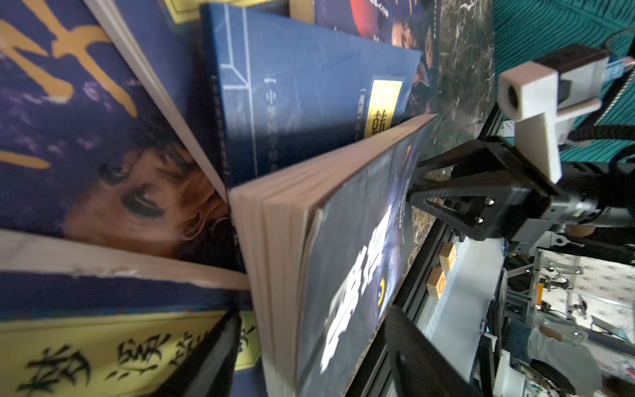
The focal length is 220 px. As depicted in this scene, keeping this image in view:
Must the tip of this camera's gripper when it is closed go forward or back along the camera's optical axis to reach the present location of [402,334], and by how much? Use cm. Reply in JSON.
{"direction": "back", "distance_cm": 1.8}

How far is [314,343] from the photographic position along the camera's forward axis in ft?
0.27

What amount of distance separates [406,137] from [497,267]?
2.894ft

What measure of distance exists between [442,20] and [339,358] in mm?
374

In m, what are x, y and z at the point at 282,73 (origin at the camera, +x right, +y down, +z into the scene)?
(-0.010, -0.039, 0.079)

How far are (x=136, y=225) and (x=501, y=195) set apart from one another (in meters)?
0.24

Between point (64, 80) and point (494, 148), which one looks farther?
point (494, 148)

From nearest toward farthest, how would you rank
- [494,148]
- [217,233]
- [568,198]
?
[217,233] → [568,198] → [494,148]

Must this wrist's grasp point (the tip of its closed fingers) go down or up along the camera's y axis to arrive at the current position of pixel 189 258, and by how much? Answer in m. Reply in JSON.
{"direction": "up", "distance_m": 0.023}

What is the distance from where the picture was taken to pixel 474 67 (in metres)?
0.40

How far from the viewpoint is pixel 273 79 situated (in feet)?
0.25

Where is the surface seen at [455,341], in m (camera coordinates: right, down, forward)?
(0.304, 0.293, 0.466)

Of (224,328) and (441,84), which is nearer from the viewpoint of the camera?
(224,328)

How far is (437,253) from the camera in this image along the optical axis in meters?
0.35

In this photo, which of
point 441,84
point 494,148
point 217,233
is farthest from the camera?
point 441,84

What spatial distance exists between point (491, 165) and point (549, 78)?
0.08 meters

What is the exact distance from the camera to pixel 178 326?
3.05 inches

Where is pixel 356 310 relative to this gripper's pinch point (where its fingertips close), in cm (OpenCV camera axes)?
(2.6, 1.1, 3.0)

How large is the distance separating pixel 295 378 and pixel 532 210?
8.47 inches

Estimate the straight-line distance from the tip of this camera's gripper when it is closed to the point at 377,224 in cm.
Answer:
5.4

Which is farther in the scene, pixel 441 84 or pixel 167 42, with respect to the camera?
pixel 441 84

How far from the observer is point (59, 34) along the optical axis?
0.07 meters

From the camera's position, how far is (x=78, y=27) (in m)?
0.07

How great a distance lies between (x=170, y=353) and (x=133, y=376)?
1.0 cm

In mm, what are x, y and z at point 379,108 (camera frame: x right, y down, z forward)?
(42, -47, 135)

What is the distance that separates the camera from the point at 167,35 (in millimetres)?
72

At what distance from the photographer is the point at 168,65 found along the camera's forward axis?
7.4 cm
